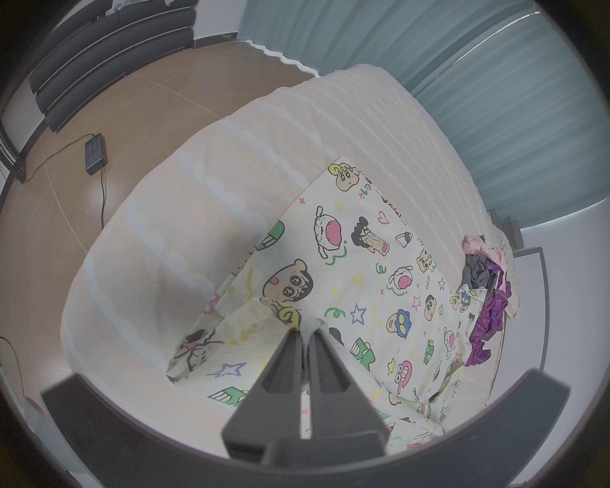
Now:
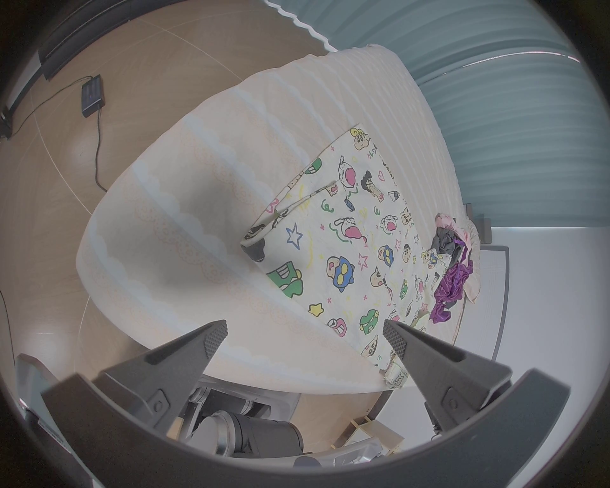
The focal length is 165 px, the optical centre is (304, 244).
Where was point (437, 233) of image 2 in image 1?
[466, 262]
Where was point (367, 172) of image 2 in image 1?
[361, 220]
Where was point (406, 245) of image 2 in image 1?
[429, 297]
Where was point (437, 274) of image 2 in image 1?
[471, 316]
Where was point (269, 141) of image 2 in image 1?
[207, 213]
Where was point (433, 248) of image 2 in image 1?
[464, 284]
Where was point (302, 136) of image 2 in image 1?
[256, 194]
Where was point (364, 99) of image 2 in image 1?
[349, 123]
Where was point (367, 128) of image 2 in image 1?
[354, 159]
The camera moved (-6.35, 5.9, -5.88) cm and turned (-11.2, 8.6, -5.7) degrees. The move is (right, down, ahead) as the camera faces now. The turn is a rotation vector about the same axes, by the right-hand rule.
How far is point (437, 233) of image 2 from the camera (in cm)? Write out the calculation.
Match in image 1: (466, 262)
Lens distortion: too large to triangulate
Estimated depth ≈ 50.2 cm
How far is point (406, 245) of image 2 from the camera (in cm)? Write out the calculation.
Match in image 1: (429, 297)
Lens distortion: too large to triangulate
Estimated depth ≈ 34.8 cm
